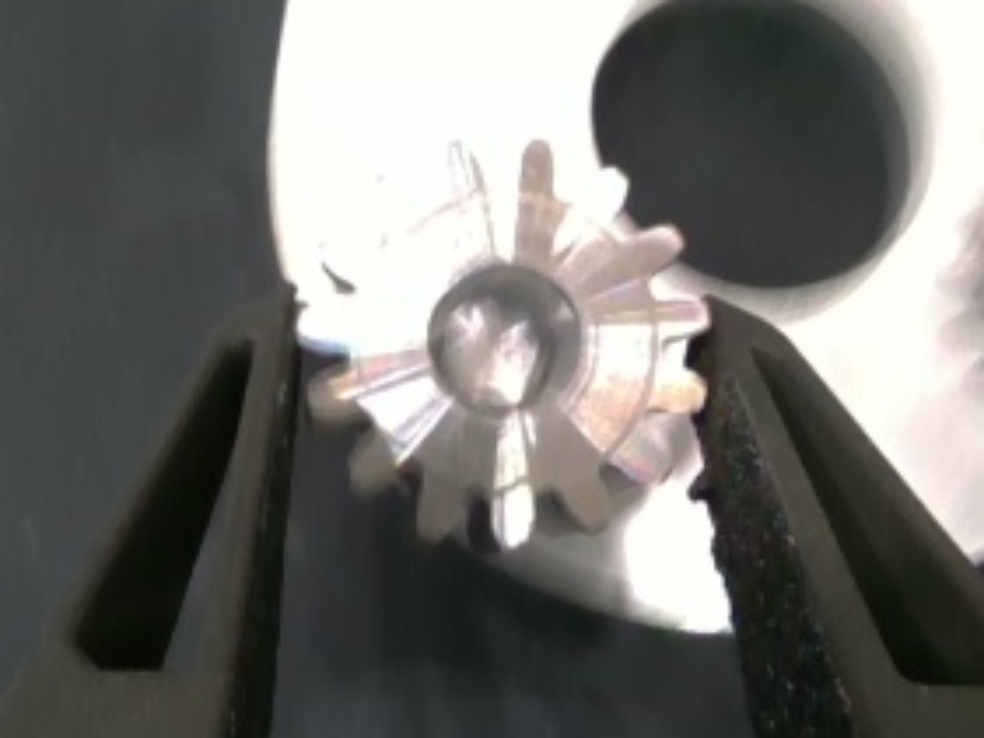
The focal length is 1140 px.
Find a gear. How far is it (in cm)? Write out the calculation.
Location: (502, 323)
Opposite edges: (397, 234), (628, 478)
Apparent span = √((628 - 397)² + (478 - 234)²) = 336 px
Actual span ≈ 3.4 cm
Distance = focal length · actual span / apparent span = 1140 · 3.4 / 336 = 11.5 cm
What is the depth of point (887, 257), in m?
0.164
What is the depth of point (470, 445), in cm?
11.2
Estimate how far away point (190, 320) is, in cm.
16.5
